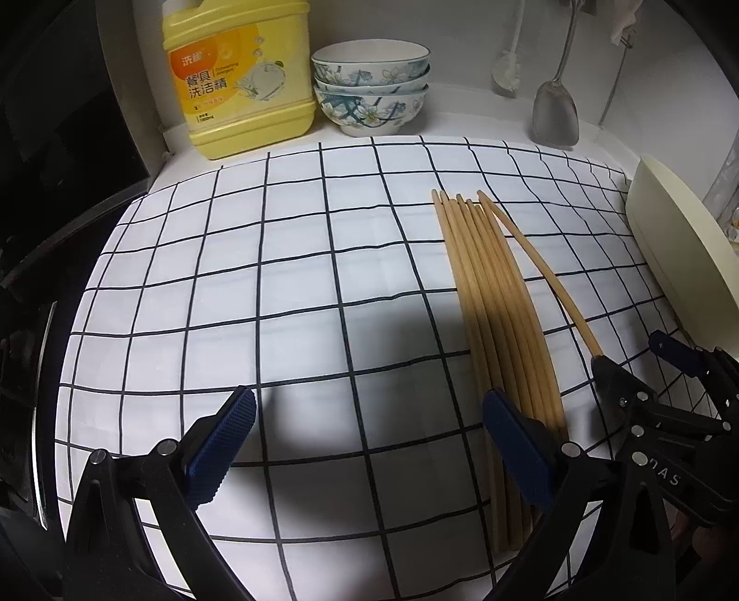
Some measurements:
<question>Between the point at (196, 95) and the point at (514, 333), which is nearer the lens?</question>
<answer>The point at (514, 333).</answer>
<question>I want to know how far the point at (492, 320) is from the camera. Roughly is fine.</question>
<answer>0.15 metres.</answer>
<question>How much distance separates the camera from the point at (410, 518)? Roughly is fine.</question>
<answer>0.10 metres.</answer>
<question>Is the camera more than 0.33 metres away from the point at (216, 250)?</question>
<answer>No.</answer>
